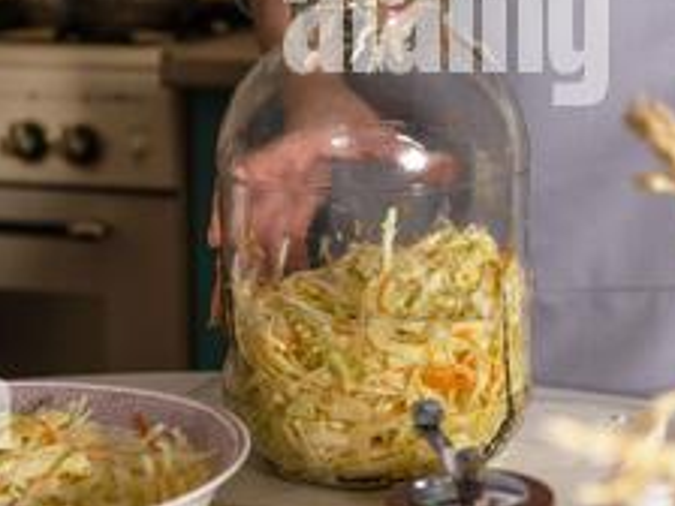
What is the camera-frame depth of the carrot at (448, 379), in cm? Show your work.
Edge pixels: (421, 381), (475, 381)
Real size across the line of sight ~ 2.8 cm
Apparent size = 475 - 421 = 54 px
Focal length ~ 1880 px
Distance = focal length * real size / apparent size = 1880 * 2.8 / 54 = 97.5 cm
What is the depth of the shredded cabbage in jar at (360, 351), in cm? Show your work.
Edge pixels: (231, 351), (528, 351)
Real size across the line of sight ~ 15.8 cm
Apparent size = 528 - 231 = 297 px
Distance = focal length * real size / apparent size = 1880 * 15.8 / 297 = 100.0 cm
